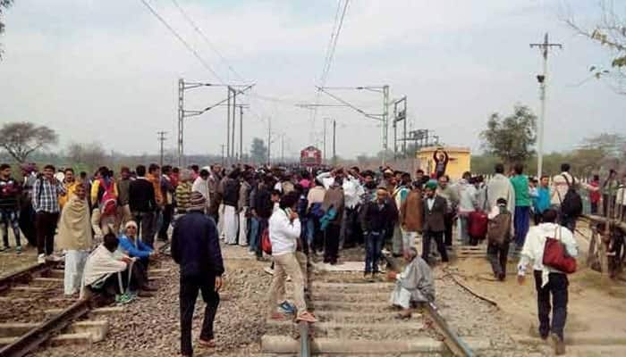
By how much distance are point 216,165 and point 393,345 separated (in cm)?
1092

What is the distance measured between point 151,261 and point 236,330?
501 centimetres

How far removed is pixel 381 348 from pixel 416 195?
497 centimetres

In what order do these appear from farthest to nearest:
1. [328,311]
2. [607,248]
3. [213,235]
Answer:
[607,248] → [328,311] → [213,235]

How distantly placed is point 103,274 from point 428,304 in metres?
4.79

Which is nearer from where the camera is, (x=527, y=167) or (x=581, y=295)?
(x=581, y=295)

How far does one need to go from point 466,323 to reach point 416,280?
93cm

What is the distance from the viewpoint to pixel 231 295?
10852 mm

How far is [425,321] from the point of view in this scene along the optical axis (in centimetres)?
927

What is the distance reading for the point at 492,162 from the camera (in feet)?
155

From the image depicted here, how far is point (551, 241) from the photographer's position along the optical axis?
810 centimetres

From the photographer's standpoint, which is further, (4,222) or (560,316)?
(4,222)

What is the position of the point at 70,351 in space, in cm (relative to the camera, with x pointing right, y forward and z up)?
(-287, 793, -204)

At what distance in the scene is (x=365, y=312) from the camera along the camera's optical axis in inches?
389

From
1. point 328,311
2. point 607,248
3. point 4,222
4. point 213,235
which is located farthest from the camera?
point 4,222

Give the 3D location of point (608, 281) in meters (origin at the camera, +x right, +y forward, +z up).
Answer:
(5.34, 12.11, -1.86)

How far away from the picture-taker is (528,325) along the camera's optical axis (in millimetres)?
9328

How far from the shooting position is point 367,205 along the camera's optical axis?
11.7 meters

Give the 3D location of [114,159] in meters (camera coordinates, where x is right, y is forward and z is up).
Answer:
(-20.95, 70.62, 2.02)

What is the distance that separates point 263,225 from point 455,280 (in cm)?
392

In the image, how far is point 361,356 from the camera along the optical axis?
8070 millimetres

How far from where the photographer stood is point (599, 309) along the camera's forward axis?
1035cm

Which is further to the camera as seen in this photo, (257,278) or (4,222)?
(4,222)
